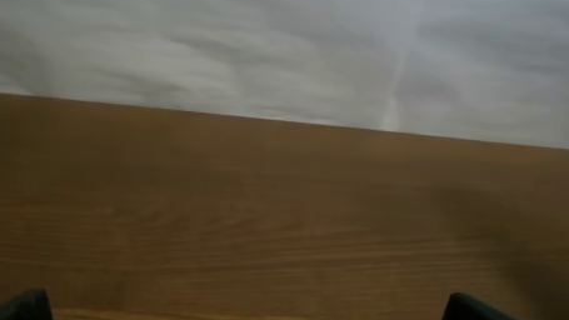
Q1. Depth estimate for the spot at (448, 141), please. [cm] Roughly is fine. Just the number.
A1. 67

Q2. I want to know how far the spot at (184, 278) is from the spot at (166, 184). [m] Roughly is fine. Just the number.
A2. 0.14

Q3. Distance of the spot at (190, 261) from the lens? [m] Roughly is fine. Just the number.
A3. 0.34

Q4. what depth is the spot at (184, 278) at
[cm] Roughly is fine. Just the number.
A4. 32

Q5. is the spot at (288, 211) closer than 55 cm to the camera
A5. Yes

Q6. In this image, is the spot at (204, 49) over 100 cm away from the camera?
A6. No

